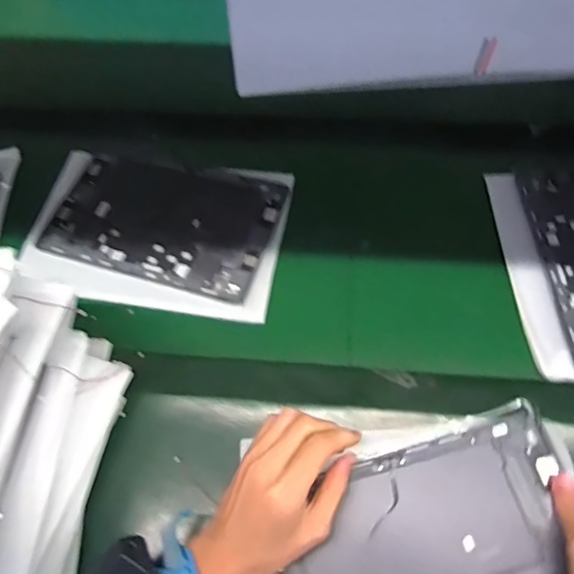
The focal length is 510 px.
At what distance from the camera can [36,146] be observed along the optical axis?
2.414 ft

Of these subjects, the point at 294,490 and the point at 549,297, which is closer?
the point at 294,490

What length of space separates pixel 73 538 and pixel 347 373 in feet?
0.891

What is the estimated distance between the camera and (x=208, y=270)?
1.821ft

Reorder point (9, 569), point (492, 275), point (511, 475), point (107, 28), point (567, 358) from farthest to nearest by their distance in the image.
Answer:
1. point (107, 28)
2. point (492, 275)
3. point (567, 358)
4. point (511, 475)
5. point (9, 569)

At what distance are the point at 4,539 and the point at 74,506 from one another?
0.055 meters

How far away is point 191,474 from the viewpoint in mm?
442

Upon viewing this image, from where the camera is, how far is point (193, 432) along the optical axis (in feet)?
1.496

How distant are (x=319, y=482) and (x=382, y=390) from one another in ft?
0.395

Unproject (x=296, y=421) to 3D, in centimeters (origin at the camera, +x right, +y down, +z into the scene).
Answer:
(0.7, 10.4, 39.1)

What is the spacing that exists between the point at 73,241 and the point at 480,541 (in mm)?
502

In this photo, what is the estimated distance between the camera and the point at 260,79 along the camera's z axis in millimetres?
533

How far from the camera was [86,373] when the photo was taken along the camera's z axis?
1.410 feet

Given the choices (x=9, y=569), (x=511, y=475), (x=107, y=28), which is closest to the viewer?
(x=9, y=569)

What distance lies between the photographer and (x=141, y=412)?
0.459 m

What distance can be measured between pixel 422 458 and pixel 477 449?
0.150 feet

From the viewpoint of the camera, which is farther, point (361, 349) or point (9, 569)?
point (361, 349)

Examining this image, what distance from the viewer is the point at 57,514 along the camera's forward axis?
15.47 inches

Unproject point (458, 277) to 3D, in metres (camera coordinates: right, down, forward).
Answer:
(0.183, -0.010, 0.540)

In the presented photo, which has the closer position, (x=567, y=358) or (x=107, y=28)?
(x=567, y=358)

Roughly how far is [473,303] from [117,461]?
0.374 m

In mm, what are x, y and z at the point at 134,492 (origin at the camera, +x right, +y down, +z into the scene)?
(-129, 174, 429)

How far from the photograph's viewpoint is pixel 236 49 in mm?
509
